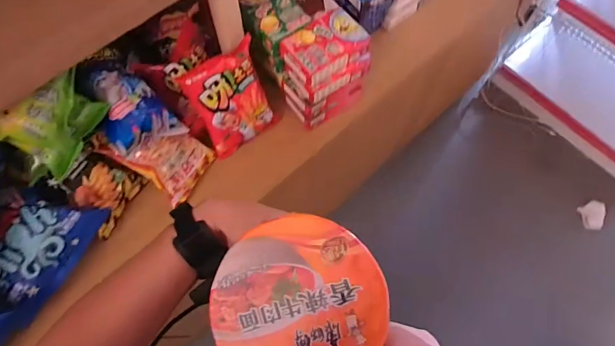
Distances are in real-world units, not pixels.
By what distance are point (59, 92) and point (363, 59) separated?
0.491 meters

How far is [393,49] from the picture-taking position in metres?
0.967

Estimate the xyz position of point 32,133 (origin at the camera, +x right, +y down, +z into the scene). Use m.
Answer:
(-0.360, -0.051, 0.525)

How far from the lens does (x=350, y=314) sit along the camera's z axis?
0.300 m

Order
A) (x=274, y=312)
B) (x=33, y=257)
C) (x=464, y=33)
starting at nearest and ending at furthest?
(x=274, y=312) < (x=33, y=257) < (x=464, y=33)

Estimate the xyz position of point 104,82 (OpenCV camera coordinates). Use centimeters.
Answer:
(-31.4, -14.1, 62.0)

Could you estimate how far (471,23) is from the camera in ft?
3.435

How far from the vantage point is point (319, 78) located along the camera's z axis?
2.343 feet

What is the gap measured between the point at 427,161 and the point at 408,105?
0.413 meters

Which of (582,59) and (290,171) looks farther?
(582,59)

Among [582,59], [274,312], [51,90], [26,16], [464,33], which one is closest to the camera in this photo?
[274,312]

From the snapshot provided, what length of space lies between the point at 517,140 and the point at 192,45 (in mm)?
1441

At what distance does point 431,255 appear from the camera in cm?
149.2

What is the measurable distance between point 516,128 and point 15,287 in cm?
171.4

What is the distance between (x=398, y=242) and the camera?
1423 millimetres

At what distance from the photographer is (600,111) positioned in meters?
1.668

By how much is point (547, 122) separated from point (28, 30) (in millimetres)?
1713

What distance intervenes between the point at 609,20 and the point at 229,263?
169.8cm

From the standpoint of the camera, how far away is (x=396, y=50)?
971 mm

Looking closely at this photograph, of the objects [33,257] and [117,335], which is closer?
[117,335]

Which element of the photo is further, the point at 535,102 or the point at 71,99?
the point at 535,102

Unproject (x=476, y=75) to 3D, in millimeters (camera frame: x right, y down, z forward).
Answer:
(584, -338, 1398)

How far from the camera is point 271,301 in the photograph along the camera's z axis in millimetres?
309
